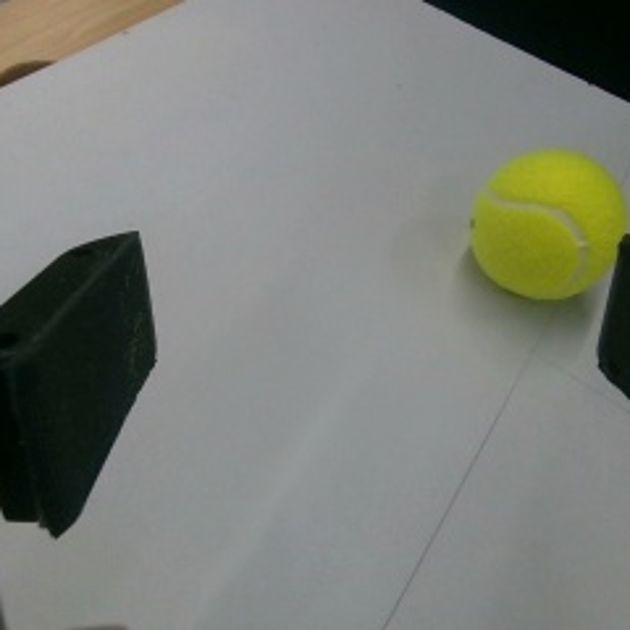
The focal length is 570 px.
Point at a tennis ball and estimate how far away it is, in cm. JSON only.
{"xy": [547, 206], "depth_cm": 22.9}
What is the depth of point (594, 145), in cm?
36.3
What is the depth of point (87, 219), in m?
0.256
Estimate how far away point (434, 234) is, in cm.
29.1
